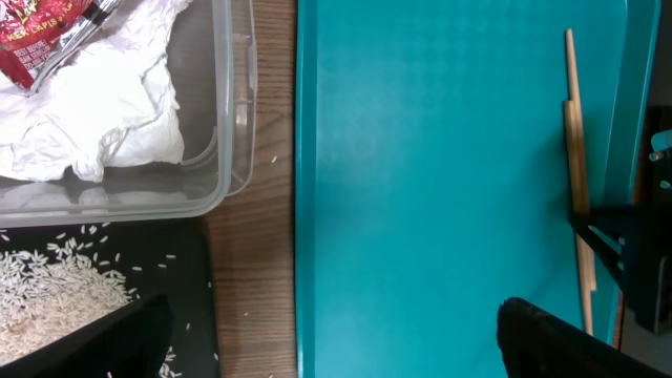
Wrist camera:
1. Is the teal tray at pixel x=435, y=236 on the left or right of the gripper as seen in the photo?
right
2. The teal tray: still ahead of the fingertips after they advance 9 cm in the direction they face?
yes
